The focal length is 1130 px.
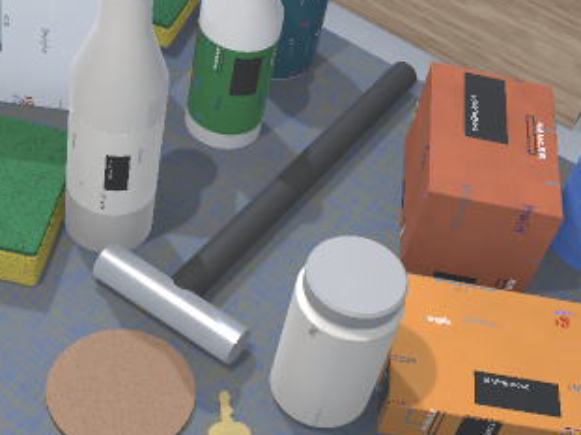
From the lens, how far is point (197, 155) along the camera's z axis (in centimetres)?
86.4

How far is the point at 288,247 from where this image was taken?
818mm

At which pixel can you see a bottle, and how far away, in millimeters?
(116, 105), 685 millimeters

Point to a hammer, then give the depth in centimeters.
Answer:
[245,230], 78.9 centimeters

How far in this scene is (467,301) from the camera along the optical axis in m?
0.77

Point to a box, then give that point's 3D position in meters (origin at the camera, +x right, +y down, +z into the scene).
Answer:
[524, 378], at (0.153, 0.105, 0.732)

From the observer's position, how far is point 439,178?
76.8 centimetres

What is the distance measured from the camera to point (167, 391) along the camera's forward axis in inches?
28.19

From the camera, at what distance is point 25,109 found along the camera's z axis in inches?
34.07

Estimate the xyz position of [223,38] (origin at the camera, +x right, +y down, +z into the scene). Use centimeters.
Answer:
(-4.7, -12.6, 79.7)

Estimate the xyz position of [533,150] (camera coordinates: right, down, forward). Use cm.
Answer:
(17.5, -4.9, 80.5)

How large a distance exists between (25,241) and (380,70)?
1.216 feet

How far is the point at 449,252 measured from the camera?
2.631ft

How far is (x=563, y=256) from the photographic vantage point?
33.65 inches

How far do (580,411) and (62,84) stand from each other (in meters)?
0.44
